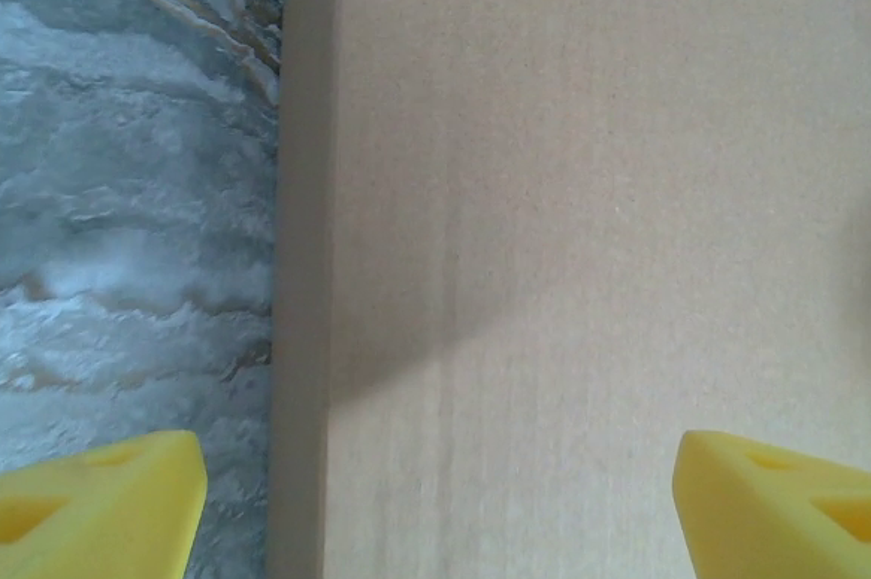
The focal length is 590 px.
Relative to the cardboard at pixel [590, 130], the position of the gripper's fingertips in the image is lower.
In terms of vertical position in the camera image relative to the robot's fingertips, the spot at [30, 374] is further up.
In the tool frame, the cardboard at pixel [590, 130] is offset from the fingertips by 0.04m to the right, 0.04m up and 0.07m forward.
